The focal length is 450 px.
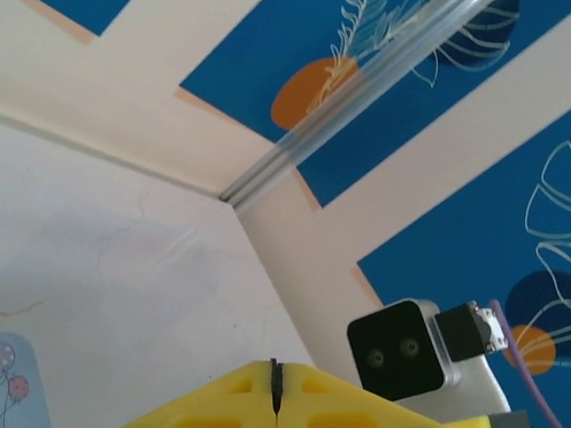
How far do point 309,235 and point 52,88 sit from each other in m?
0.452

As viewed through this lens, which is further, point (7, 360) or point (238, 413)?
point (7, 360)

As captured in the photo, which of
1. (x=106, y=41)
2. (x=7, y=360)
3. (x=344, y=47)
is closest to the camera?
(x=7, y=360)

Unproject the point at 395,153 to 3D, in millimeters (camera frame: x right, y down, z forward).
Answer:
(179, -98, 740)

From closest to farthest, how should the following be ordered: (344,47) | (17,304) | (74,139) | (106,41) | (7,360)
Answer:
1. (7,360)
2. (17,304)
3. (106,41)
4. (74,139)
5. (344,47)

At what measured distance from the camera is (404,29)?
728mm

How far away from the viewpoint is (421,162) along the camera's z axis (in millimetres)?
716

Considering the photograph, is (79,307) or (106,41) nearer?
(79,307)

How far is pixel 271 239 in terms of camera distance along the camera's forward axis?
0.817 m

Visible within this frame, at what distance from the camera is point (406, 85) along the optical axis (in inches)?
29.63

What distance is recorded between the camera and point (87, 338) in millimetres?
382

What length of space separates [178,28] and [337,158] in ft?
1.184

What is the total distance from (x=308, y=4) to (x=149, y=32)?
8.41 inches

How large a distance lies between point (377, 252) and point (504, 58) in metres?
0.348

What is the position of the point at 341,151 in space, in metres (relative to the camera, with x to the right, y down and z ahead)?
(0.097, -0.108, 0.789)

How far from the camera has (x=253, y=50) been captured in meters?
0.611

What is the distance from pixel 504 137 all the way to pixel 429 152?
4.24 inches

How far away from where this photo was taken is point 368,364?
0.710ft

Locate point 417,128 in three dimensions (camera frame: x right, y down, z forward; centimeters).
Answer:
(21.1, -13.7, 72.9)

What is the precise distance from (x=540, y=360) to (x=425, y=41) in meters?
0.499

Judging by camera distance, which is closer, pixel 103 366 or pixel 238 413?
pixel 238 413

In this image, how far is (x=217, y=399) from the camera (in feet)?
0.242

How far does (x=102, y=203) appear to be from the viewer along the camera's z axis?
52.0 centimetres
